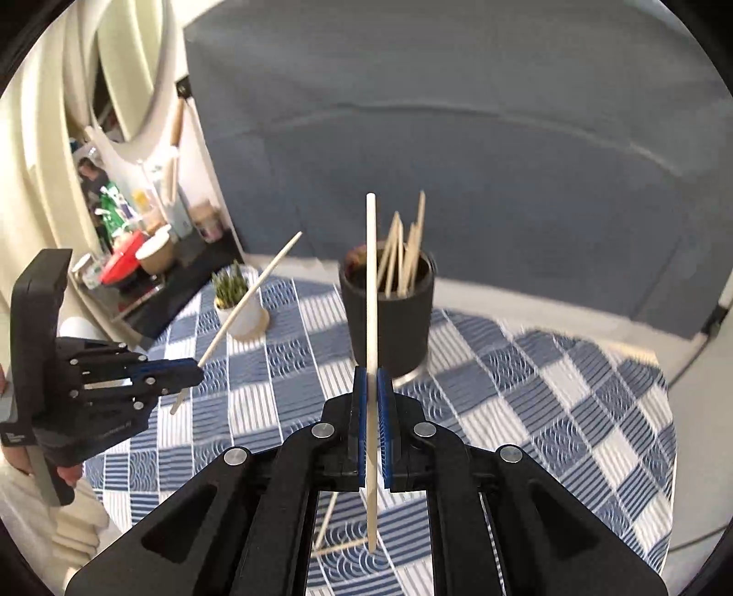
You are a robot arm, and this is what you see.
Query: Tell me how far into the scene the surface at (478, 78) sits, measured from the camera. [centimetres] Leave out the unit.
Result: 25.7
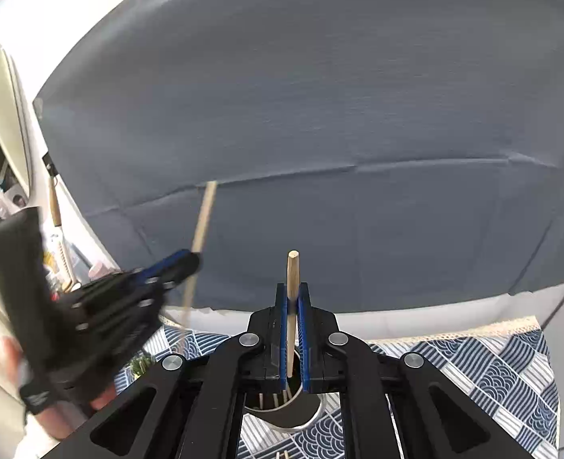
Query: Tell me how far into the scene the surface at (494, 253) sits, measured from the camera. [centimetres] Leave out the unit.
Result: 29.6
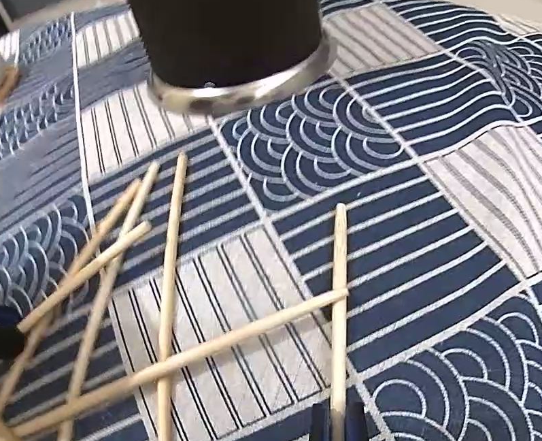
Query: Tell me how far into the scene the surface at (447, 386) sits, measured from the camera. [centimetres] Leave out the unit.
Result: 12.4
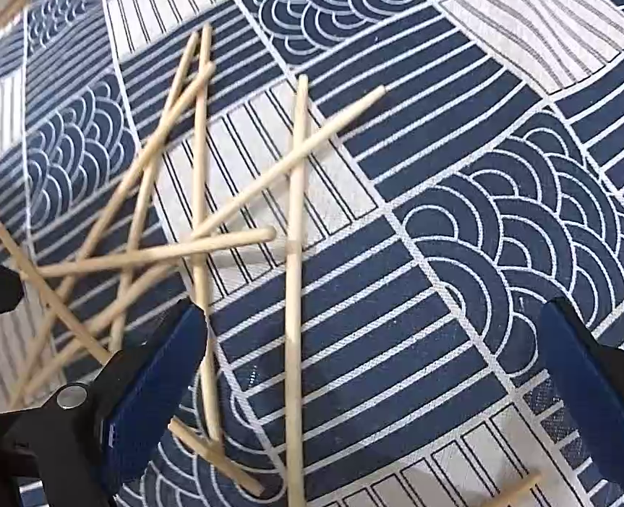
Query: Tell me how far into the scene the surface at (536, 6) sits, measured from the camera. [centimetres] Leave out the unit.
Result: 15.8
